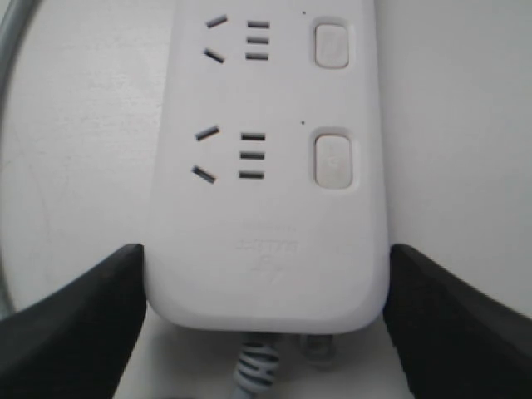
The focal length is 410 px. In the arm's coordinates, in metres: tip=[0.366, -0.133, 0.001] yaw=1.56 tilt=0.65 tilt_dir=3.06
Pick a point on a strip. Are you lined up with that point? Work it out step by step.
Strip: pixel (267, 208)
Spot straight below the gripper: (270, 290)
Error right in the image ~ -0.002 m
Error up in the image ~ 0.022 m
Image right, in the arm's axes = (cos(yaw), sin(yaw)) = (cos(1.56), sin(1.56)) = (0.011, 1.000)
Image up, in the arm's axes = (-sin(yaw), cos(yaw)) = (-1.000, 0.011)
Move = error right * image right + error up * image up = -0.002 * (0.011, 1.000) + 0.022 * (-1.000, 0.011) = (-0.022, -0.002) m
Target = tip + move = (0.366, -0.133) + (-0.022, -0.002) = (0.344, -0.135) m
Distance to move = sqrt((-0.022)**2 + (-0.002)**2) = 0.022 m
Lined up (within 0.02 m)? 0.022 >= 0.02, so no
